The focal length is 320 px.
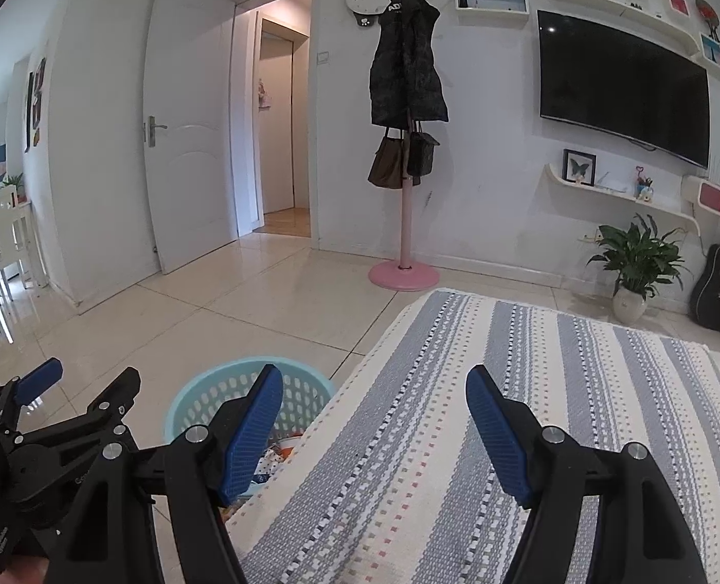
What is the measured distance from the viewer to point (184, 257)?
1943 mm

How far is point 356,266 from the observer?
181.4cm

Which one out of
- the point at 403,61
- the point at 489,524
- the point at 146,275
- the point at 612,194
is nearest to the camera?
the point at 489,524

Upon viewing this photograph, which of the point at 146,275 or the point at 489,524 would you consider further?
the point at 146,275

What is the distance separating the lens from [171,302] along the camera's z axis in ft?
4.722

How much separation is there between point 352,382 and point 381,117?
1147 millimetres

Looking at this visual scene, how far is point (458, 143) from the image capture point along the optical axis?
1.463m

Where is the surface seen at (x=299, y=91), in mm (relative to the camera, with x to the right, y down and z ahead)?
(-702, -2215, 2954)

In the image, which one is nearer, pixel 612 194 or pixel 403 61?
pixel 403 61

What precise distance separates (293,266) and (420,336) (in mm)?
1462

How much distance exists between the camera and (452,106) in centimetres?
138.3

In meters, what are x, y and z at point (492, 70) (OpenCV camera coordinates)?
(0.652, -1.124, 1.207)

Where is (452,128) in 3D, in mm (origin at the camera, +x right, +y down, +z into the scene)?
(469, -851, 1440)

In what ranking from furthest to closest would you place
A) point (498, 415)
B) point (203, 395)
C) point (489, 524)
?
point (203, 395) → point (489, 524) → point (498, 415)

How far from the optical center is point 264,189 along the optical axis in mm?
3078

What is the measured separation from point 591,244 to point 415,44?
4.342 ft

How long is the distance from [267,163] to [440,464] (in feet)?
10.885

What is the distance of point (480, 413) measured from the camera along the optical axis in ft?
0.324

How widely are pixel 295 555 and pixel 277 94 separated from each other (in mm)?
3627

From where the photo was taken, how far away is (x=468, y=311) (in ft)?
1.714

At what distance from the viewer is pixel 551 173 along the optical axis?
128.2cm

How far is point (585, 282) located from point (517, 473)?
1829 millimetres

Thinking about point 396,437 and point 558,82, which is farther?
point 558,82
